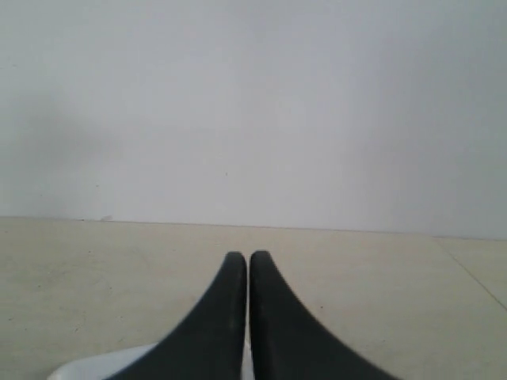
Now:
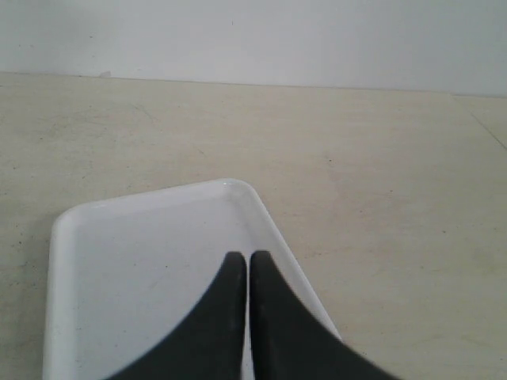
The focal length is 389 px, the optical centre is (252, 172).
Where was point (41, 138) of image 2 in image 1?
[38, 287]
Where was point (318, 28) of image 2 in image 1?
[302, 179]
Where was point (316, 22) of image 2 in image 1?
[301, 174]
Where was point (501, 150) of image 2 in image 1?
[485, 293]
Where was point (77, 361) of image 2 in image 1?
out of view
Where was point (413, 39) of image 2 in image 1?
[387, 188]
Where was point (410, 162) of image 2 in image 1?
[399, 308]
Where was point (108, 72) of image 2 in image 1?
[110, 217]
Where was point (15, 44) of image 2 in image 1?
[25, 193]
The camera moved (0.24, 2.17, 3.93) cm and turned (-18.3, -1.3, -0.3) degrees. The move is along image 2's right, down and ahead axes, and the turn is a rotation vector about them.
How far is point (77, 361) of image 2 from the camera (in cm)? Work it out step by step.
Same point in image 1: out of view, so can't triangulate
Depth ≈ 26.6 cm
